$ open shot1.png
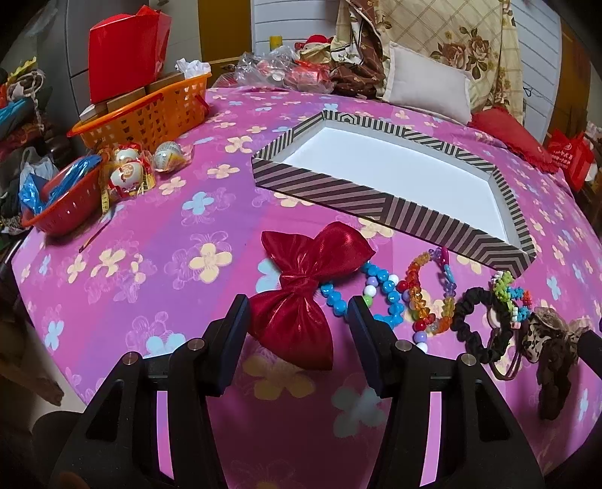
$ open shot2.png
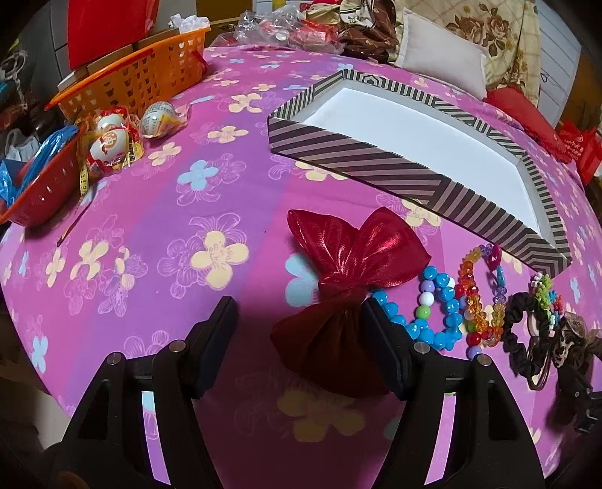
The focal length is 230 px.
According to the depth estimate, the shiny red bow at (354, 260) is 5 in from the camera.
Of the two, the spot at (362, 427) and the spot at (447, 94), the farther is the spot at (447, 94).
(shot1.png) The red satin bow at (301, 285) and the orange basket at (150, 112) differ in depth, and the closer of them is the red satin bow.
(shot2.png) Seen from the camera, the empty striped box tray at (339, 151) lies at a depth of 7 in.
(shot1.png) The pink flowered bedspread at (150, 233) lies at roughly 8 in from the camera.
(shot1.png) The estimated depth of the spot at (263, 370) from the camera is 5 in.
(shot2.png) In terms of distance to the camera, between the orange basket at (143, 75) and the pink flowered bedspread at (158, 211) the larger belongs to the orange basket.
